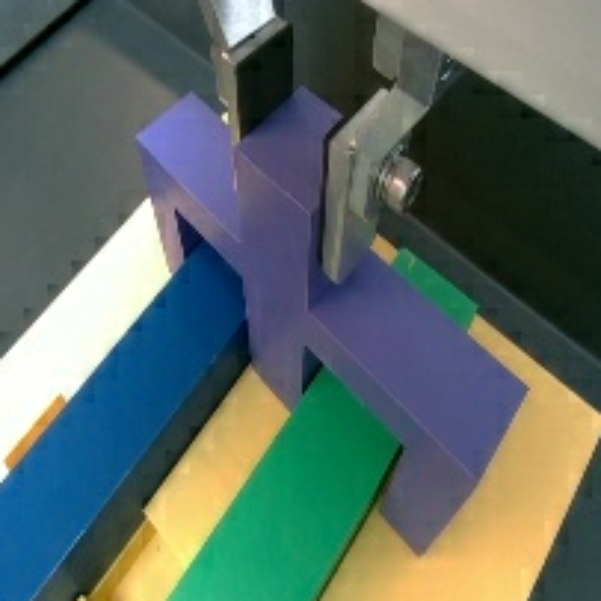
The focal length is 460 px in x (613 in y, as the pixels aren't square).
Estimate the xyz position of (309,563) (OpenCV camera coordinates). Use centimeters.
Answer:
(0.3, 6.8, 15.8)

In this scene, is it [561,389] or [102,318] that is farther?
[102,318]

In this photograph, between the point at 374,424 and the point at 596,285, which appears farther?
the point at 596,285

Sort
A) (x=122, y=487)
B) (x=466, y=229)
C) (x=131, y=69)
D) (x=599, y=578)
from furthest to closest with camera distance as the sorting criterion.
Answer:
(x=131, y=69), (x=466, y=229), (x=599, y=578), (x=122, y=487)

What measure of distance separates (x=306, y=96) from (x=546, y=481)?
5.87 inches

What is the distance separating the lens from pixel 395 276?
0.17 meters

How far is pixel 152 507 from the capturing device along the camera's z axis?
0.19 meters

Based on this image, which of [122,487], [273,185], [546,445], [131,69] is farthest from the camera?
[131,69]

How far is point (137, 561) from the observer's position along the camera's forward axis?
0.20 metres

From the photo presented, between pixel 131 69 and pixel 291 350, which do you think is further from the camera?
pixel 131 69

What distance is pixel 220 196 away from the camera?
181mm

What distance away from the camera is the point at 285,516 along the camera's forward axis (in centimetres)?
16.4

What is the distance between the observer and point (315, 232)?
13.6cm

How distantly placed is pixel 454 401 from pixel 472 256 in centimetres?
16.4

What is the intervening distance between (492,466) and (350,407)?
0.217ft

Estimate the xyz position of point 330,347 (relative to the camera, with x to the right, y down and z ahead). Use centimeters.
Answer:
(1.0, 1.2, 15.9)

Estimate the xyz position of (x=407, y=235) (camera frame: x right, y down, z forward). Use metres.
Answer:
(0.069, -0.032, 0.304)

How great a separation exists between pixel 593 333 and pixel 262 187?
21.3 centimetres

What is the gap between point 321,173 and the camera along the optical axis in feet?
0.45

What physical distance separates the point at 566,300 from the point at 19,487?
0.28m

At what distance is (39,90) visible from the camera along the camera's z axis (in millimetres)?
377

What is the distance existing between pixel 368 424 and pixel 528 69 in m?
0.12

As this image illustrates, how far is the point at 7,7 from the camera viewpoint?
15.13 inches
